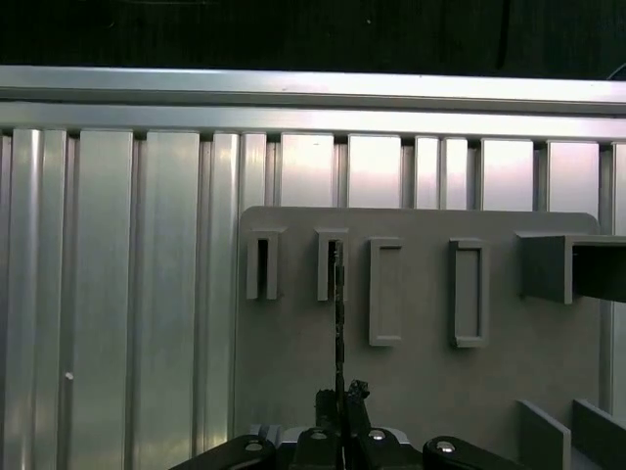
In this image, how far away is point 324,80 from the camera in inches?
8.88

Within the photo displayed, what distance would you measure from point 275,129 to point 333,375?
0.145 meters

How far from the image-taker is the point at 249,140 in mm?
226

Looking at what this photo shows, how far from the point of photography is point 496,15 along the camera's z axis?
1.001m

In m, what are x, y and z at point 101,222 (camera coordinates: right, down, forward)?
(-0.122, -0.010, 0.224)

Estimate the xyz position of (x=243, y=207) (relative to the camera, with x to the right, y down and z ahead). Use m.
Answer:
(-0.040, -0.019, 0.226)

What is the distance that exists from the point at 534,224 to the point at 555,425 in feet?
0.348

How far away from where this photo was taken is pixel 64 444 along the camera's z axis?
22.5 cm

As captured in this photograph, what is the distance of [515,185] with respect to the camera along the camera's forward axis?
22.8 centimetres

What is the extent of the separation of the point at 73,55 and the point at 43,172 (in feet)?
3.150

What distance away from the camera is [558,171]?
228mm

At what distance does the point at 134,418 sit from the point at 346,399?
0.482 ft

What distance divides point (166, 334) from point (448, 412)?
168mm

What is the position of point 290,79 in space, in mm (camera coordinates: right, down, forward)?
(-13, -94, 225)

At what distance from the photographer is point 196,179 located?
0.739 feet

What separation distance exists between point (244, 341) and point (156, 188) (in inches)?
4.01

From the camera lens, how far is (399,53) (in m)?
0.982

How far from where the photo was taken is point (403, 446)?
4.20 inches
